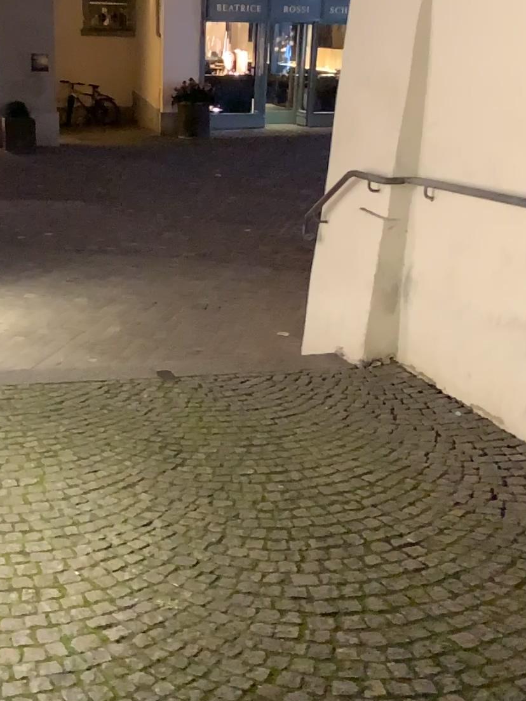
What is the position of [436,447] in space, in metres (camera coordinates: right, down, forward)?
(0.63, 0.35, 3.72)

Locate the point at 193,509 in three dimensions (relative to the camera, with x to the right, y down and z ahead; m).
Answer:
(-0.22, 0.50, 3.14)

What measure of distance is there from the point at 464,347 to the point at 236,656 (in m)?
2.18

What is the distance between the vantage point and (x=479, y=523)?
3092mm

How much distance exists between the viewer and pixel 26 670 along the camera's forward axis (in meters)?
2.20

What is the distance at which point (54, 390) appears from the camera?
426 centimetres

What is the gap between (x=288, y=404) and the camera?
419 cm

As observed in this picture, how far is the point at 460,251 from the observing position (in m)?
4.19

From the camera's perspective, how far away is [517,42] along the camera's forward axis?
146 inches

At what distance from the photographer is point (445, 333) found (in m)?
4.33

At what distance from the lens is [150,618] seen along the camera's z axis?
247 centimetres

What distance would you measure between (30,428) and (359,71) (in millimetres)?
2417

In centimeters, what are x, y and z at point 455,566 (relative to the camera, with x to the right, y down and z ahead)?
(53, 60, 282)

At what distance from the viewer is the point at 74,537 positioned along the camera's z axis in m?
2.89
